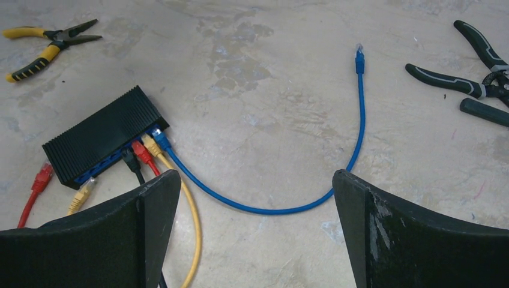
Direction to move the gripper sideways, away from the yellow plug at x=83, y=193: right.
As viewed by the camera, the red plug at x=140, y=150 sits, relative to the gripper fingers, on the left.
